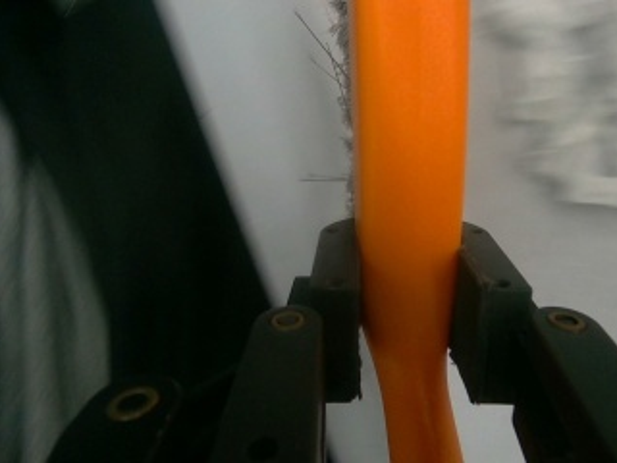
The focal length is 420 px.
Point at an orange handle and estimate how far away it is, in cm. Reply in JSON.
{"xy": [411, 33], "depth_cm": 7.7}
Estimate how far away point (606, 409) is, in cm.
5.2
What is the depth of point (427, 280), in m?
0.088
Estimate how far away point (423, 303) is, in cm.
8.9
